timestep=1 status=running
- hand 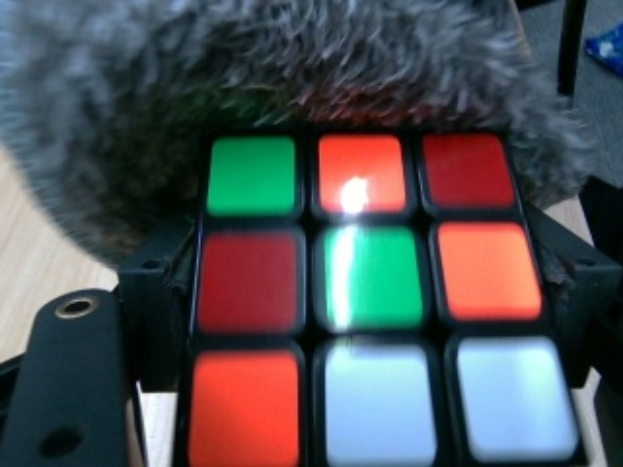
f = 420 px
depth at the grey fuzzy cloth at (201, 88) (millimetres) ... 86
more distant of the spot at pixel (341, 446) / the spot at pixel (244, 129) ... spot at pixel (244, 129)
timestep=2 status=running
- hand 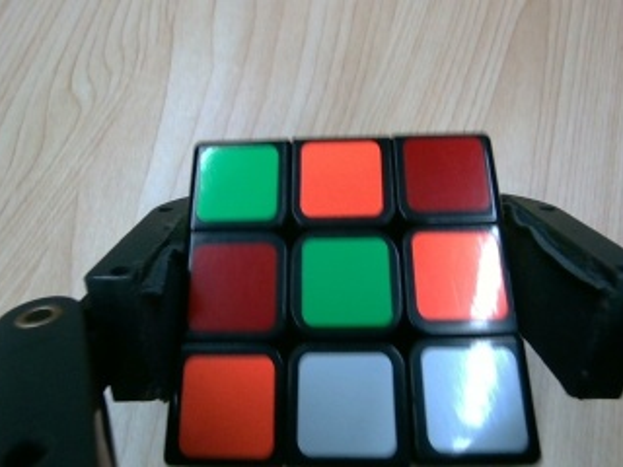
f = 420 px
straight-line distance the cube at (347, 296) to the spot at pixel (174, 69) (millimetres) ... 128
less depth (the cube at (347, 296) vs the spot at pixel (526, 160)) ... cube at (347, 296)
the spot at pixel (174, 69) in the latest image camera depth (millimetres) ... 159
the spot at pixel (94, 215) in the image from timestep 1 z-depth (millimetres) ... 102
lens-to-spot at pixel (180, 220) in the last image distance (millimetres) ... 86
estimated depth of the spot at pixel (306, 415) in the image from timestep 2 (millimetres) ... 65
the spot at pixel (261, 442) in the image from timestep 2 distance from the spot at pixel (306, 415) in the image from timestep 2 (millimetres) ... 8
